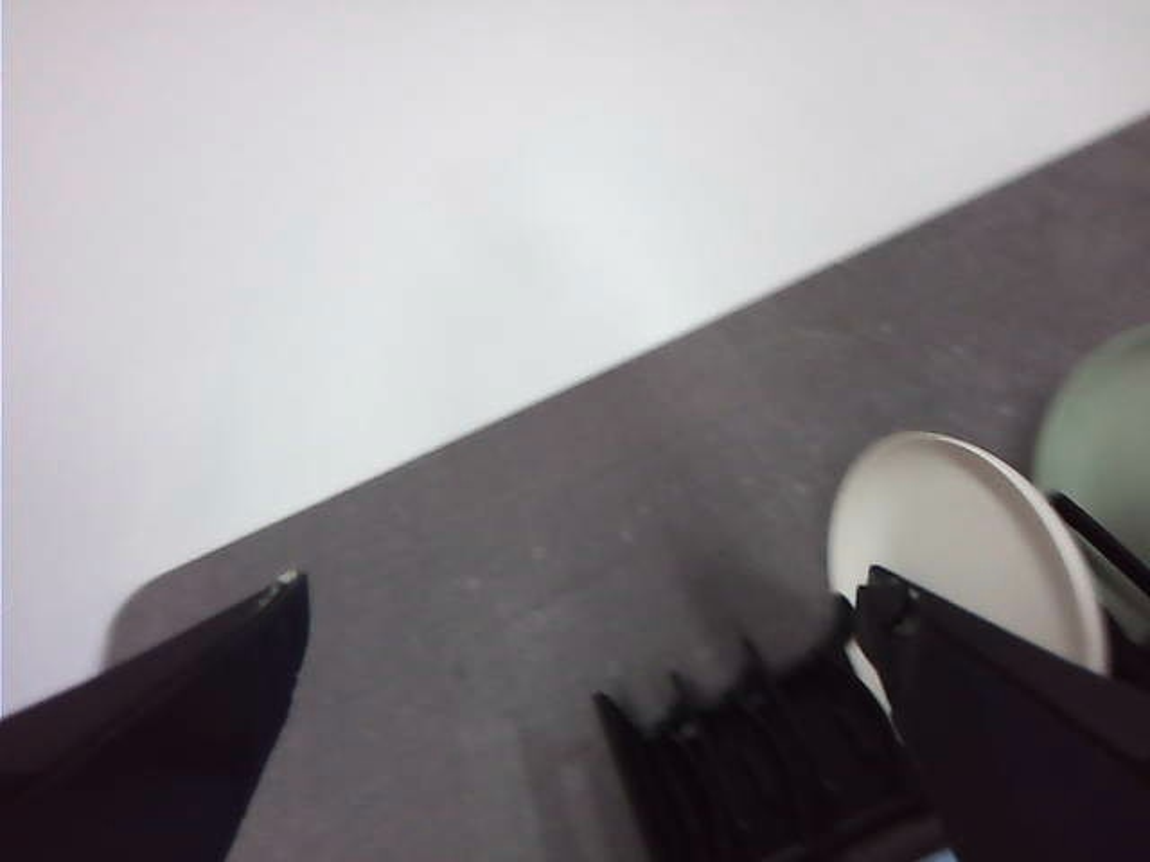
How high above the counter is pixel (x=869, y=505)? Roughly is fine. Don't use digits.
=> Eleven centimetres.
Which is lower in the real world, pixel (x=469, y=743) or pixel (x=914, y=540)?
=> Pixel (x=469, y=743).
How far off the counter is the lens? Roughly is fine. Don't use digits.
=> Fifty-four centimetres.
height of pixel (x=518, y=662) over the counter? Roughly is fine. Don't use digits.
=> Zero centimetres.
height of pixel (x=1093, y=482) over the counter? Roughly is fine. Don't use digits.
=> Eight centimetres.
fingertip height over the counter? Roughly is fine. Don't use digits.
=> Forty-four centimetres.
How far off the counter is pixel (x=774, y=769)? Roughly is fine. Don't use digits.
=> Two centimetres.
